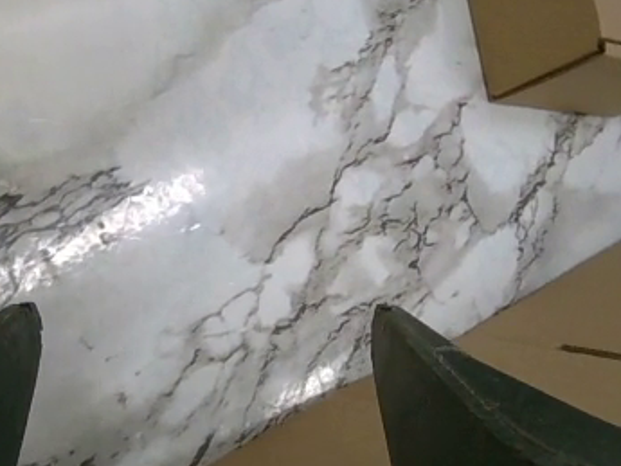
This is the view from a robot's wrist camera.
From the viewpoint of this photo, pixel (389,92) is 0.271 m away.
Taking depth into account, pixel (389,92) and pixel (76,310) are 0.148 m apart.
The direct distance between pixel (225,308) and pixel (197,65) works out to 0.077 m.
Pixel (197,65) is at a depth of 0.222 m.
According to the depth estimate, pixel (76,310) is 0.182 m from the camera.
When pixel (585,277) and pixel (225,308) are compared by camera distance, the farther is pixel (585,277).
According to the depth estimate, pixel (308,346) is 0.224 m from the camera.
